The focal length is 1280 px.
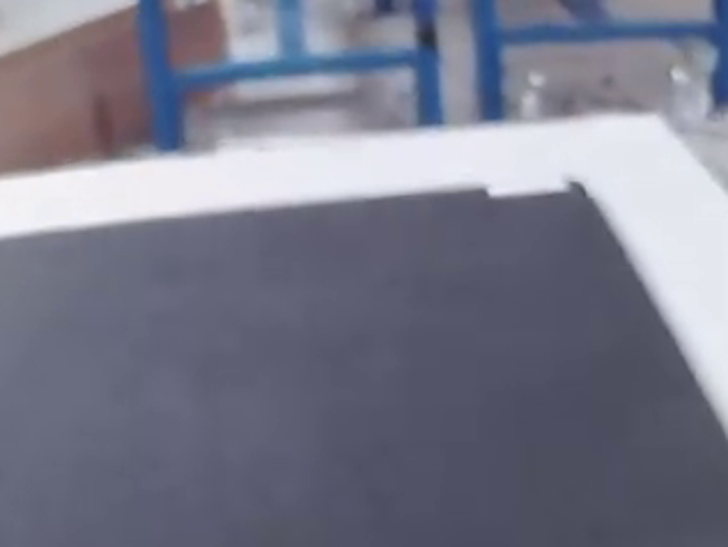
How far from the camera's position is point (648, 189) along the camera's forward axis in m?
1.00

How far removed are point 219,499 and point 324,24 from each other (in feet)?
12.80

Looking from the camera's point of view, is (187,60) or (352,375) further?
(187,60)

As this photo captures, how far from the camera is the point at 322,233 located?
949 mm

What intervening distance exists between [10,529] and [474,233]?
427mm

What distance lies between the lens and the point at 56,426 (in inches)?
28.72

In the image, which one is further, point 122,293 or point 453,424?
point 122,293

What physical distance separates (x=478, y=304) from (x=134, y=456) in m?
0.26

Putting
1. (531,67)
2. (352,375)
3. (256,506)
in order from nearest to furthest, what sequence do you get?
1. (256,506)
2. (352,375)
3. (531,67)

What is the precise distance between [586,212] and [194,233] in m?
0.30

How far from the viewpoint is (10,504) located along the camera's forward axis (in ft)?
2.16

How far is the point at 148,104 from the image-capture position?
11.181ft

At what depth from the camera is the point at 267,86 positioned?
3.64 meters

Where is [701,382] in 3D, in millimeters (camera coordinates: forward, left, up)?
(729, -202, -62)

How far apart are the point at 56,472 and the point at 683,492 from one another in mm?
342

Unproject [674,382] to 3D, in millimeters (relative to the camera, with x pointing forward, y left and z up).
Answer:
(726, -184, -62)

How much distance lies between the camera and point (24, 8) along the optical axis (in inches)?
200.28

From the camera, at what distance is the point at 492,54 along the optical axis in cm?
326.8

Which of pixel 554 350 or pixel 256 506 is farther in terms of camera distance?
pixel 554 350

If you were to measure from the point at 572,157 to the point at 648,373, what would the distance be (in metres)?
0.37

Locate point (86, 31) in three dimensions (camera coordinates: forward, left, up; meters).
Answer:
(3.204, 0.717, 0.644)

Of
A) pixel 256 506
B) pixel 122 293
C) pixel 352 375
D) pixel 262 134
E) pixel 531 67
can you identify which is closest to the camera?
pixel 256 506

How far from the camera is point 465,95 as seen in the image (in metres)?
3.60
